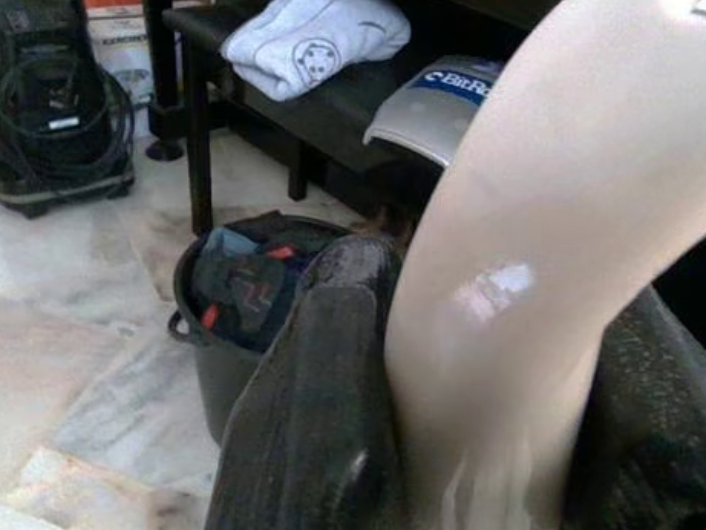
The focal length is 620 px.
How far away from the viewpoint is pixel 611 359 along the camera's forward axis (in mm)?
62

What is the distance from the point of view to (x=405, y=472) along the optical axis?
2.60 inches

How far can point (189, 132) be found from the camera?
3.702ft

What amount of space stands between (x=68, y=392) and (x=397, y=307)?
97.8cm

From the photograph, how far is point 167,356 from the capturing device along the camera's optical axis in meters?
1.00

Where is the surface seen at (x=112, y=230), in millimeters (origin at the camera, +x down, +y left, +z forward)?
(-68, 471, 1234)

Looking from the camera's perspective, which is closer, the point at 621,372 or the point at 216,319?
the point at 621,372

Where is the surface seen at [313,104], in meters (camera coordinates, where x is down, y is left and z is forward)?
(-0.209, 0.051, 0.807)

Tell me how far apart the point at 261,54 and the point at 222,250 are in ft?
0.83

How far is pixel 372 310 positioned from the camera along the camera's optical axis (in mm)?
68

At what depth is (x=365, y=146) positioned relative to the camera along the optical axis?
74.7 cm

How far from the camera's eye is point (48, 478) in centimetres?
82.8

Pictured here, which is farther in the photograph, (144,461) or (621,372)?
(144,461)

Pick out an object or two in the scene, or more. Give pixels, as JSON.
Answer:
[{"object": "dustpan", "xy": [581, 184]}]

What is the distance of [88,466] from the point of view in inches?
33.32

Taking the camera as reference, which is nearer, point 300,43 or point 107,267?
point 300,43

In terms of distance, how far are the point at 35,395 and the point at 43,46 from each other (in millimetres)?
589

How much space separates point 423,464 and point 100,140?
128.0cm
